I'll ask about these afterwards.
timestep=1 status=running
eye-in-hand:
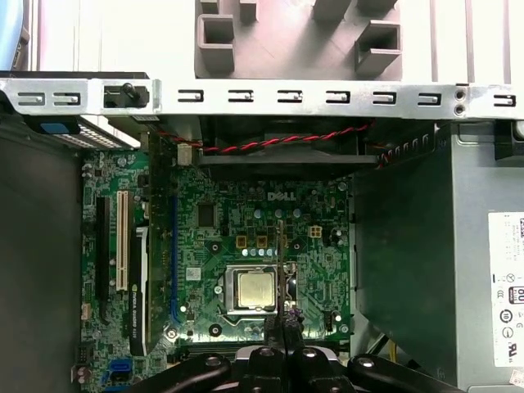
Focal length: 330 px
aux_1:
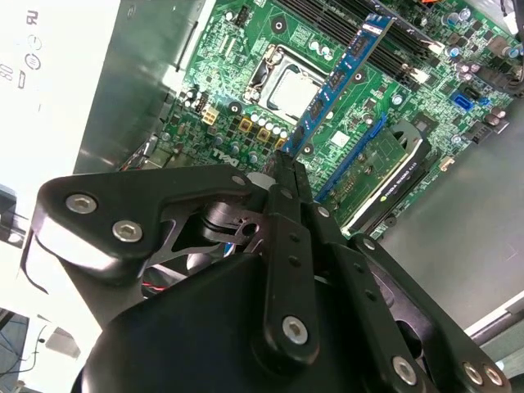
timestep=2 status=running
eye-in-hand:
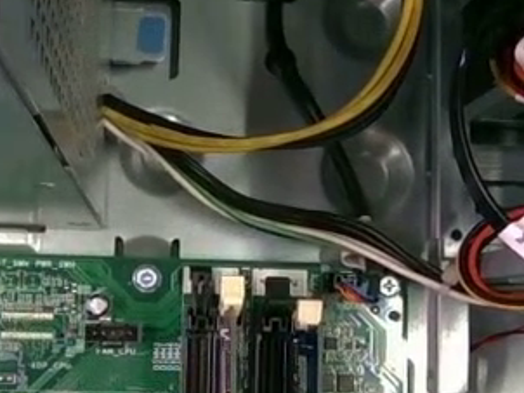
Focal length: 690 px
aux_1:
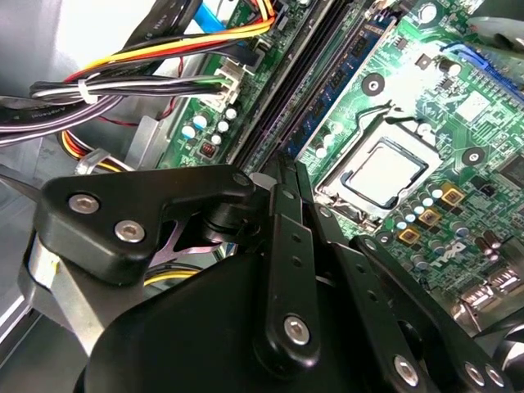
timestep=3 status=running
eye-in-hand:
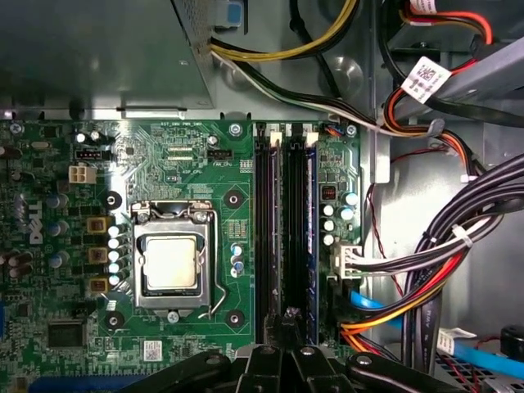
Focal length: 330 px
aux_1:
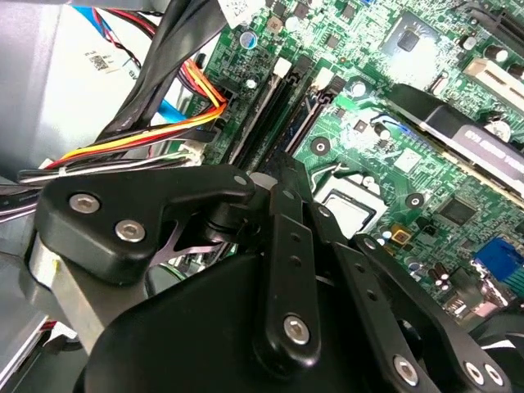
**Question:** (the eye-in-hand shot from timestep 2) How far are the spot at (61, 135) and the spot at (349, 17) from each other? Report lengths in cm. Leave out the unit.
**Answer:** 15

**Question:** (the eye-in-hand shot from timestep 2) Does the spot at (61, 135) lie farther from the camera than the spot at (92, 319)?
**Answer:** no

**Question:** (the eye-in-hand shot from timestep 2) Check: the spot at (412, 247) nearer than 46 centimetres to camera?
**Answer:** yes

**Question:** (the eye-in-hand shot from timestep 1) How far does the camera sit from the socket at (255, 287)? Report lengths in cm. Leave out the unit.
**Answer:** 29

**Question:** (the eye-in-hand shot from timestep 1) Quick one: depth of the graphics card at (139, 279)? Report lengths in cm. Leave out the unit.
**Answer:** 22

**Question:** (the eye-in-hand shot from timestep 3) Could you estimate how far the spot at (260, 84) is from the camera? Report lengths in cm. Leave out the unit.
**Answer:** 19

